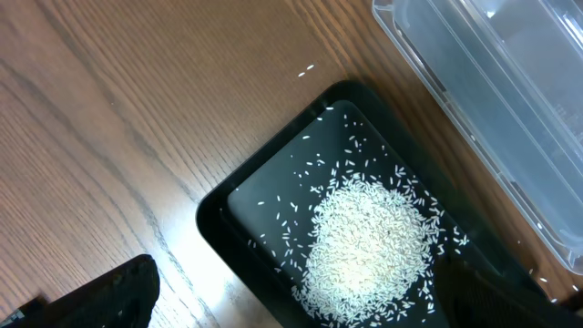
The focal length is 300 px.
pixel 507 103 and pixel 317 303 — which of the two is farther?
pixel 317 303

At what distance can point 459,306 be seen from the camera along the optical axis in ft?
0.271

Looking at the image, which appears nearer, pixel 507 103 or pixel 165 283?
pixel 507 103

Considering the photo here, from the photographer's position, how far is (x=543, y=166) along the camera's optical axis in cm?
25.8

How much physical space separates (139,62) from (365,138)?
0.231 meters

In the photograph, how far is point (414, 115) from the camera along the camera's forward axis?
0.277 metres

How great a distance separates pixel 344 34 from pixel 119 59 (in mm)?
220

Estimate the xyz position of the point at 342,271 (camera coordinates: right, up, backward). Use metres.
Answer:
(0.048, -0.103, -0.287)

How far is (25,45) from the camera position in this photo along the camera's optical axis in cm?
29.1

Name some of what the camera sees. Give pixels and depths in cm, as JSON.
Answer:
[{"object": "rice", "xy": [370, 241], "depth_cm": 28.4}, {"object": "black tray", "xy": [211, 223], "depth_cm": 28.5}]

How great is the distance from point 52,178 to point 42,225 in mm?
51

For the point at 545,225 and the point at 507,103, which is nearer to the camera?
the point at 507,103

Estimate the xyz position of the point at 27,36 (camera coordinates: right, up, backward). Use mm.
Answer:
(-264, 127, -291)

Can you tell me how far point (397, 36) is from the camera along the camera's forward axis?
27.2 cm

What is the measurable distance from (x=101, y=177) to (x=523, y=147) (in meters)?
0.400

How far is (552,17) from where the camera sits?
10.55 inches

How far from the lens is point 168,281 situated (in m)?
0.299

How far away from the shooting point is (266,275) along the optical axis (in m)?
0.289
